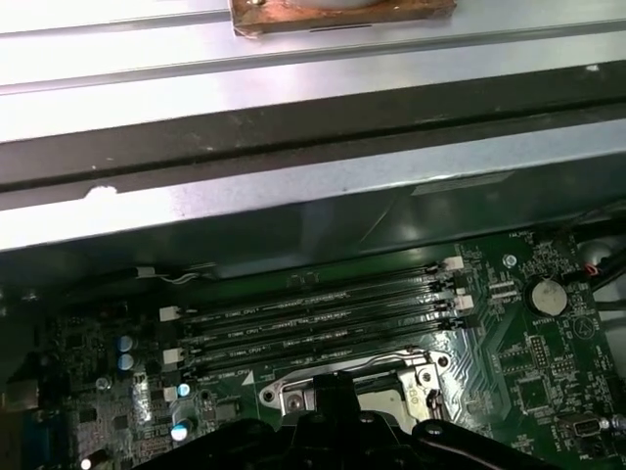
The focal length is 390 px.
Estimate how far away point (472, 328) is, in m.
0.213
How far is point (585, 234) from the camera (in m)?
0.244
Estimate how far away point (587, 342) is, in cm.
21.4
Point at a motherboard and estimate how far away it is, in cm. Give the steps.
Position in the image: (476, 333)
Opposite edges: (46, 351), (608, 349)
Size in pixels = √((608 - 46)² + (351 - 349)²) = 562 px
Physical size ≈ 30.3 cm
Distance = focal length · physical size / size in pixels = 390 · 30.3 / 562 = 21.0 cm
